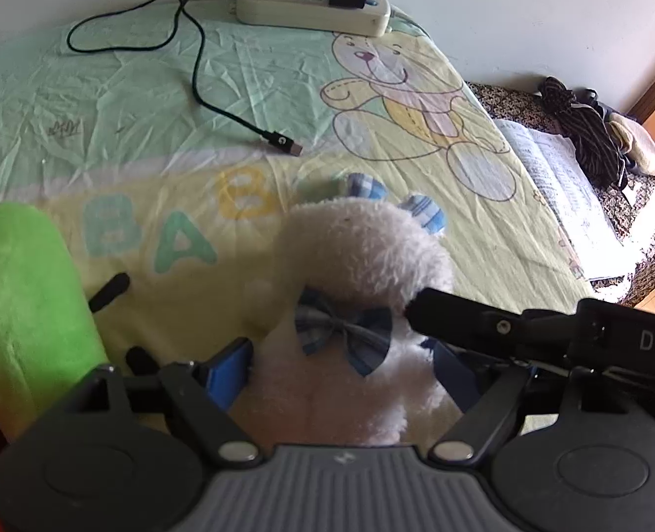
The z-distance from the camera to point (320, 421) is 12.4 cm.
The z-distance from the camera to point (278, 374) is 13.0 cm.
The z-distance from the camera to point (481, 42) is 51.5 cm.
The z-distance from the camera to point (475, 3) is 43.7 cm.
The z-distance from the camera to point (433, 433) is 17.3 cm.
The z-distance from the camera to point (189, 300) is 18.1 cm.
